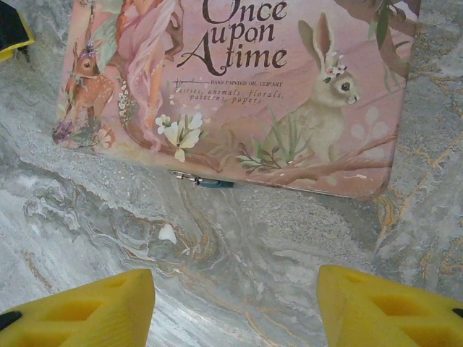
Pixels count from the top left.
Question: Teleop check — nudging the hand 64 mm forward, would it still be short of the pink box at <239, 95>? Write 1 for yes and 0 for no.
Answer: 1

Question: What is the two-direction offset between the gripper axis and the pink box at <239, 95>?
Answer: right 3 mm / up 42 mm

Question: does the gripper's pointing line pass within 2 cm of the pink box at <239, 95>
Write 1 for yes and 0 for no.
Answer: 0

